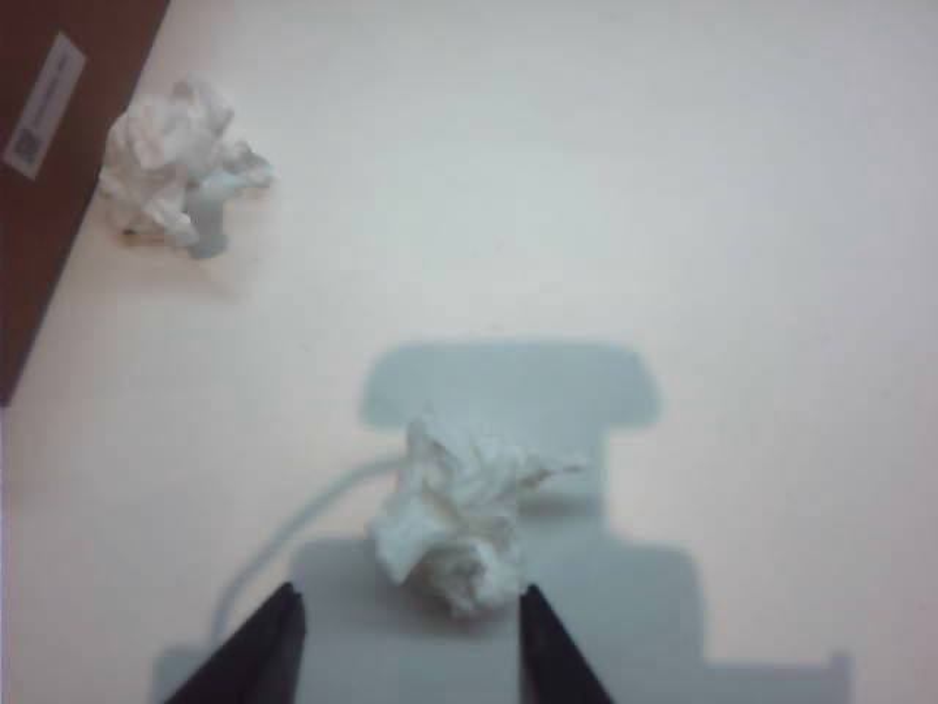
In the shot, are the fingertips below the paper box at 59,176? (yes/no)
yes
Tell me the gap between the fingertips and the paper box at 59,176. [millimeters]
~184 mm
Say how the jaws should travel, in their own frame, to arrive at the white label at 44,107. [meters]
left by 0.119 m / up by 0.041 m / forward by 0.136 m
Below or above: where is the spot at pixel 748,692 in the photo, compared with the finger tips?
below
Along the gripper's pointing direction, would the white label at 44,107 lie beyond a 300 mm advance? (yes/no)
no
